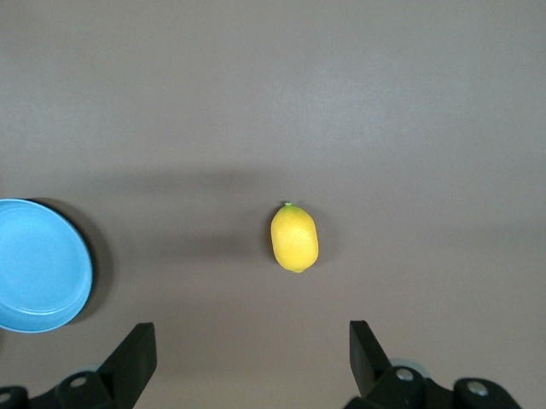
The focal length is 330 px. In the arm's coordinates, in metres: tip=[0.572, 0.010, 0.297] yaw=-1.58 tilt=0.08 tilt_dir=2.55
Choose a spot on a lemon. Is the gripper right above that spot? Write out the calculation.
Lemon: pixel (294, 239)
Where the gripper would land: (274, 210)
Offset right in the picture ~ 0.027 m
Offset up in the picture ~ -0.026 m
Picture right, in the arm's axes = (cos(yaw), sin(yaw)) = (cos(-1.58), sin(-1.58)) = (-0.009, -1.000)
Picture up, in the arm's axes = (-sin(yaw), cos(yaw)) = (1.000, -0.009)
Move = offset right * picture right + offset up * picture up = 0.027 * (-0.009, -1.000) + (-0.026) * (1.000, -0.009) = (-0.026, -0.027) m
Target = tip + move = (0.572, 0.010) + (-0.026, -0.027) = (0.546, -0.017) m
Distance to move = sqrt((-0.026)**2 + (-0.027)**2) = 0.037 m
Lined up (within 0.02 m)? 0.037 >= 0.02, so no
